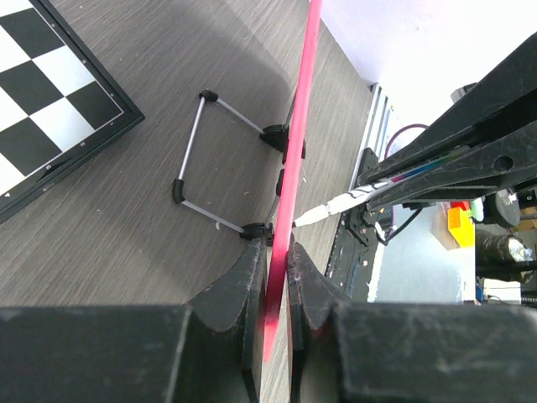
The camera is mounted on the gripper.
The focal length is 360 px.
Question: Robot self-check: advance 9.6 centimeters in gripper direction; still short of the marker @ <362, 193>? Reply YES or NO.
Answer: NO.

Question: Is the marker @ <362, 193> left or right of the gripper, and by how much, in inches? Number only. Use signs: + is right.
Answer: 2.1

